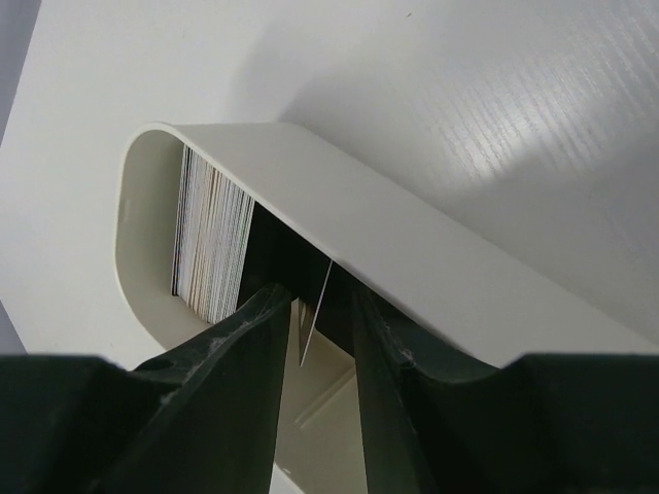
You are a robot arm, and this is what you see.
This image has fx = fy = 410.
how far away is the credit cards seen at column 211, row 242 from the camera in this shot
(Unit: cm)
17.9cm

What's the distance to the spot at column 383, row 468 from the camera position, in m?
0.072m

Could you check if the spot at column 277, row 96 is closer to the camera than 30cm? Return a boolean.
True

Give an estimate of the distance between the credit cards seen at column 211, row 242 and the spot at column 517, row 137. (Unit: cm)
13.6cm

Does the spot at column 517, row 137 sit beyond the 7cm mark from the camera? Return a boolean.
True

